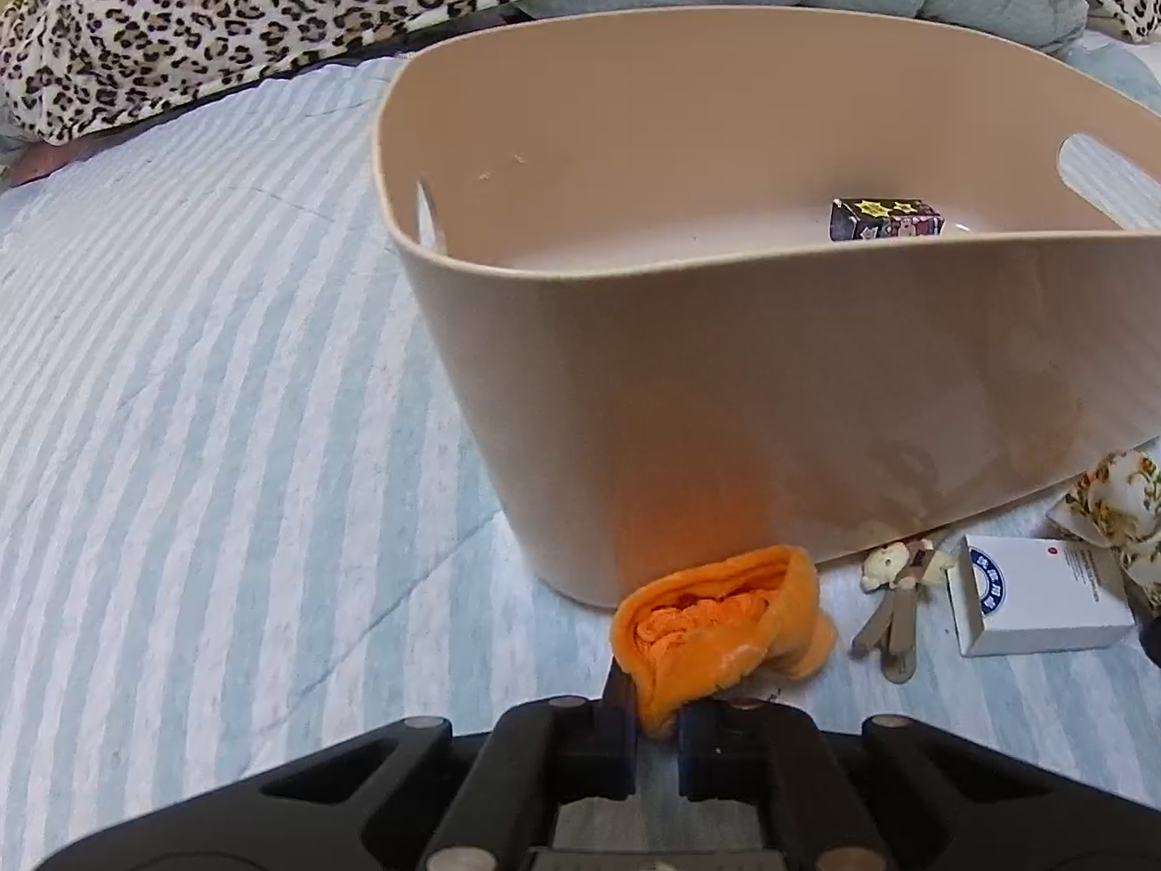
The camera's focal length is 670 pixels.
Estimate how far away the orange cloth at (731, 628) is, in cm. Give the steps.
Real size ≈ 4.4 cm
Edge pixels: (622, 673), (819, 593)
Size in the image = √((819 − 622)² + (673 − 593)²) = 213 px
Depth = focal length × real size / size in the image = 670 × 4.4 / 213 = 13.8 cm
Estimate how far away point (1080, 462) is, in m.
0.189
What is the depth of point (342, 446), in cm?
20.8
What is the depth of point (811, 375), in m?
0.109
